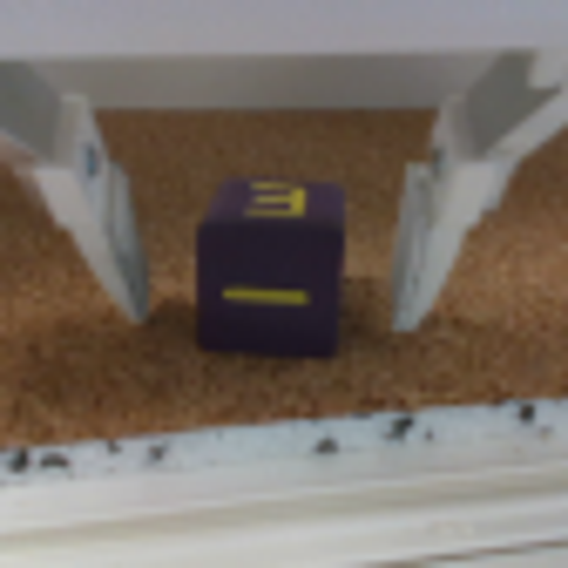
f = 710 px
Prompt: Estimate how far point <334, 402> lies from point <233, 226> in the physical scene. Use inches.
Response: 1.9

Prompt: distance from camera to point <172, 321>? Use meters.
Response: 0.192

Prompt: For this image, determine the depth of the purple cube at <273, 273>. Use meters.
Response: 0.172

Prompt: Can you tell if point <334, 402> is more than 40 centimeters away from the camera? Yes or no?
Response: No.

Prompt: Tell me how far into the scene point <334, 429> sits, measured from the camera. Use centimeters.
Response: 16.3

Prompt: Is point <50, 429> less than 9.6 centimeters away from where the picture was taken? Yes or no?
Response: No.

